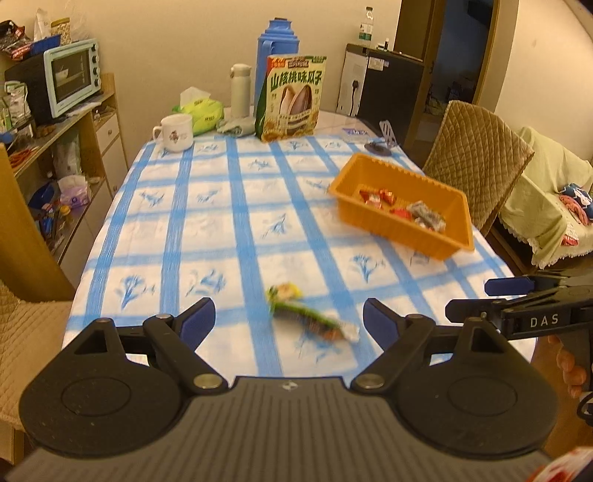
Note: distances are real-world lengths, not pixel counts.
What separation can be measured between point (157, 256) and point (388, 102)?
1.160m

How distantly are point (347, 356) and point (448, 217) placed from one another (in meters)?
0.407

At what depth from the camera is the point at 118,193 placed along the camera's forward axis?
508 millimetres

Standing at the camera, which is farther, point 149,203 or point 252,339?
point 149,203

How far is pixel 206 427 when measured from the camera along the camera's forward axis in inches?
1.73

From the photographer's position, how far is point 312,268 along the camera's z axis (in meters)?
0.410

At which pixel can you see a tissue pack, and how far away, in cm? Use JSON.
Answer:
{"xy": [200, 111], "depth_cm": 71.7}

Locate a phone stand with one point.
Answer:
(384,139)

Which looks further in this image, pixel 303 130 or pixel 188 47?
pixel 188 47

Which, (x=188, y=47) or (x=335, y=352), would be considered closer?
(x=335, y=352)

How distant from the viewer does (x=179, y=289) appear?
1.173 ft

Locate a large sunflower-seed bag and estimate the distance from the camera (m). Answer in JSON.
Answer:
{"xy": [293, 96], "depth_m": 0.677}

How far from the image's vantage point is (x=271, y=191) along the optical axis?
1.810 feet

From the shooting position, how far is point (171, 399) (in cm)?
5.0

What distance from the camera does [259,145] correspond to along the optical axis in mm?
713

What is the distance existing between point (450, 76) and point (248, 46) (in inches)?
144.57

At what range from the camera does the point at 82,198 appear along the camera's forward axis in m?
0.909

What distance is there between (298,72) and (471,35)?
414.7 cm

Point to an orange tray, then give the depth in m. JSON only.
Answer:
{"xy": [393, 228], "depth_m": 0.447}

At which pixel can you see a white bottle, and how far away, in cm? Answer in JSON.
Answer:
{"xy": [240, 91], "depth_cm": 81.4}

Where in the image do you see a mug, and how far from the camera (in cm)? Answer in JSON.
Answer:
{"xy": [176, 132], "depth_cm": 61.5}

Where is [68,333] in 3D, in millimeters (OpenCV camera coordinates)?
(-305, 136, 271)

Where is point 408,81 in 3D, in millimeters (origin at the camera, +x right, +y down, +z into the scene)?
(544, -699, 1044)
